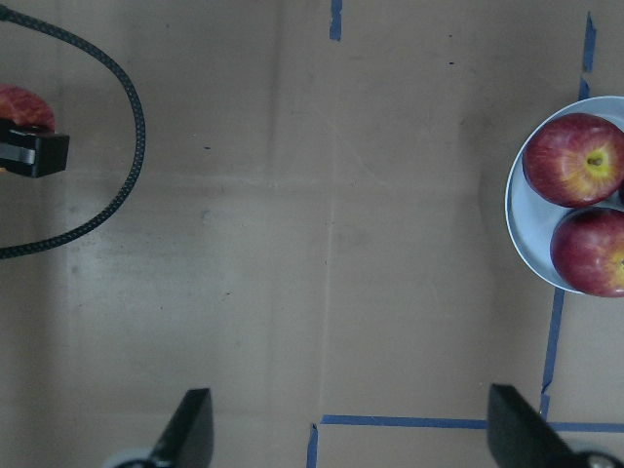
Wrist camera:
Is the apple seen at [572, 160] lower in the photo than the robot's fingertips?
No.
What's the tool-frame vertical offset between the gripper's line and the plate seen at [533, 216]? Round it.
You need 2 inches up.
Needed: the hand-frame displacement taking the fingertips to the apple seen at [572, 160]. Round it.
It's 8 inches to the right, 4 inches up and 8 inches forward.
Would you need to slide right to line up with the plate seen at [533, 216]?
Yes.
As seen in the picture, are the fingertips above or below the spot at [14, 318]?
The fingertips appear below the spot at [14, 318] in the picture.
